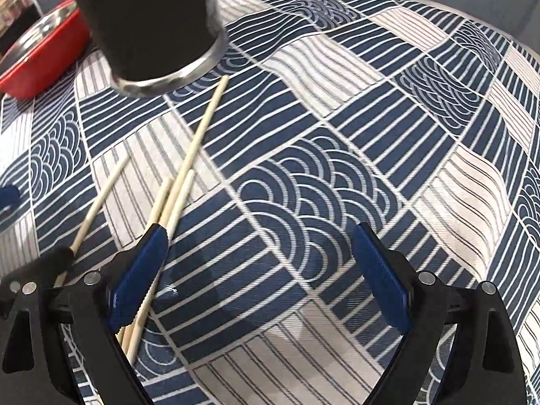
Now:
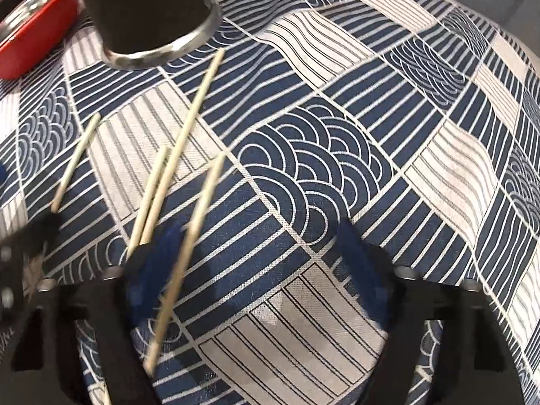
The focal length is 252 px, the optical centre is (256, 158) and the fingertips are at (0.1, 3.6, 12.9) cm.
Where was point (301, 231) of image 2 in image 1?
[300, 267]
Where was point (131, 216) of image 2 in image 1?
[132, 244]
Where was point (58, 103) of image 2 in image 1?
[67, 128]
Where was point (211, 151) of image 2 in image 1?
[210, 182]
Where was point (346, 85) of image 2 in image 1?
[354, 114]
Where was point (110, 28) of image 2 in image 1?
[116, 55]
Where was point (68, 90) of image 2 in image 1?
[78, 116]
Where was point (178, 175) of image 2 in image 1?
[178, 207]
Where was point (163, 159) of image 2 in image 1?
[164, 191]
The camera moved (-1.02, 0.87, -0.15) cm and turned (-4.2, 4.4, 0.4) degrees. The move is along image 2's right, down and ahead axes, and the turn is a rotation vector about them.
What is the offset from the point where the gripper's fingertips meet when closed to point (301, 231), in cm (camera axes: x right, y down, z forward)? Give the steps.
Same point in image 1: (300, 267)
Lens distortion: small
Corrected for the turn = (300, 267) rotated by (4.2, -4.4, -0.4) degrees = (280, 244)
Parallax in x = 280 - 301 = -21 px
Pixels from centre = 280 - 256 = 24 px
Depth = (focal length · move right - pixels from centre · move ahead) / parallax = (252 · (-1.02) - 24 · (-0.15)) / (-21) = (-257.04 - (-3.6)) / (-21) = -253.44 / (-21) = 12.1 cm
Right of the camera ≈ 2.3 cm
Down from the camera ≈ 3.6 cm
Offset = (right, down, depth) - fingertips = (2.3, 3.6, 12.1) - (0.1, 3.6, 12.9) = (2.2, 0.0, -0.8) cm
Would the fingertips close on that exact spot? maybe
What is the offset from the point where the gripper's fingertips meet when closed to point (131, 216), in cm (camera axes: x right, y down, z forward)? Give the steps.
Same point in image 1: (132, 244)
Lens distortion: too large to triangulate
Depth by eye ≈ 12.4 cm
Right of the camera ≈ -6.8 cm
Down from the camera ≈ 3.2 cm
Offset = (right, down, depth) - fingertips = (-6.8, 3.2, 12.4) - (0.1, 3.6, 12.9) = (-6.9, -0.4, -0.5) cm
Would the fingertips close on that exact spot? no
